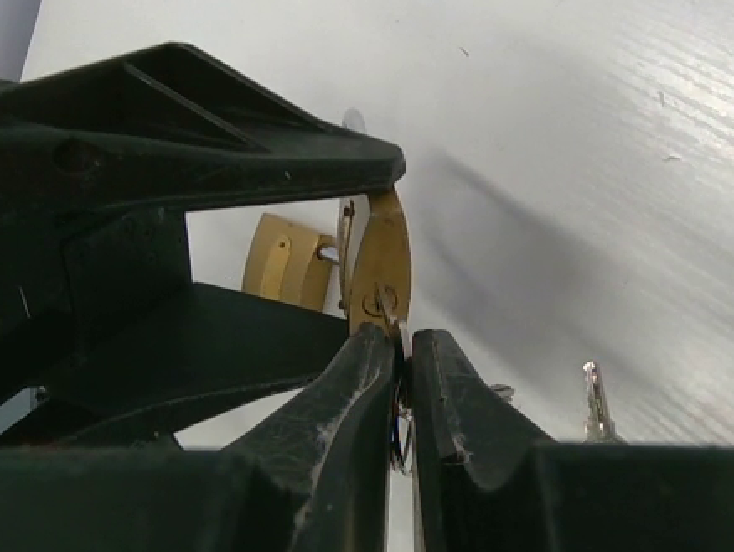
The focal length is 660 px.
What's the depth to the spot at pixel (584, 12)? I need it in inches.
about 9.7 inches
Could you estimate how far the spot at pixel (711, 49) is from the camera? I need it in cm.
about 21.4 centimeters
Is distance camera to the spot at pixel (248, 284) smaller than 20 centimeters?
no
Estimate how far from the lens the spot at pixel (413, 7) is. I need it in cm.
about 30.9 centimeters
